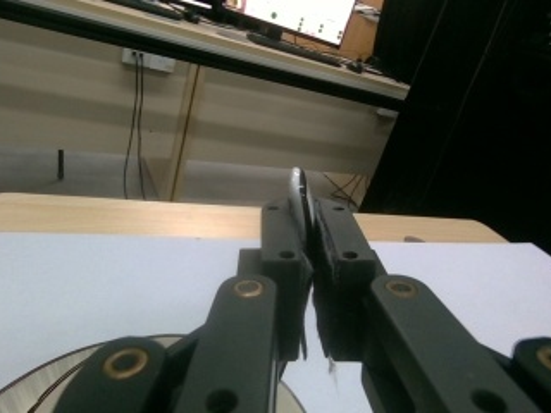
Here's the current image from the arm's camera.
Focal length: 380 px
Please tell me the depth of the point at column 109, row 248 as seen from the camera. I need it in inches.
12.7 in

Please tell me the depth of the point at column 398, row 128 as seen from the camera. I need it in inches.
55.8 in

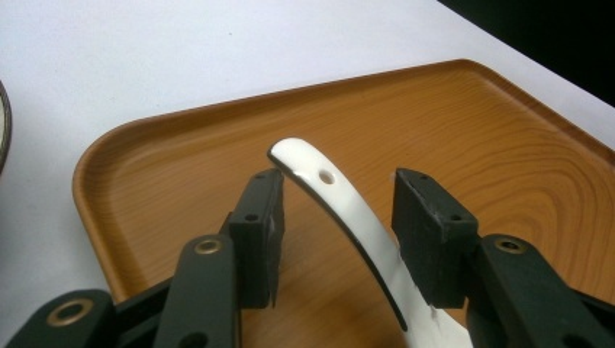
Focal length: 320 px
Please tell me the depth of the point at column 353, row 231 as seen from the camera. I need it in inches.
3.6 in

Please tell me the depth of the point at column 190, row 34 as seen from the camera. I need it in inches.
8.8 in

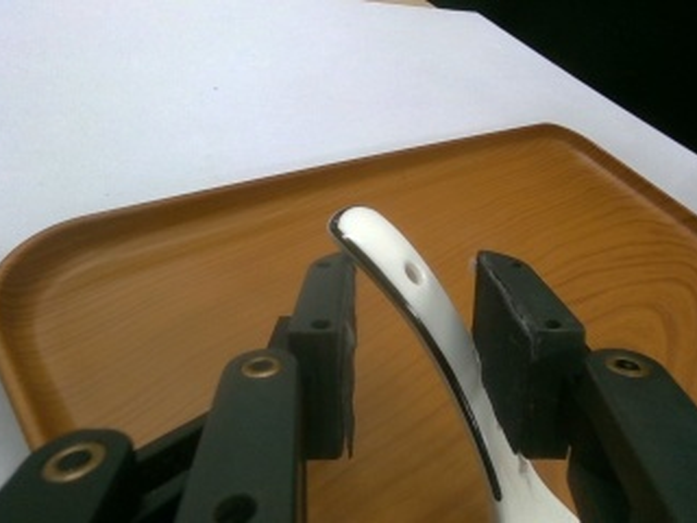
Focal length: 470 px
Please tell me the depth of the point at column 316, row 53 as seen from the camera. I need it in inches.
13.1 in

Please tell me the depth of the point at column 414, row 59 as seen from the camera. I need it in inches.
15.4 in

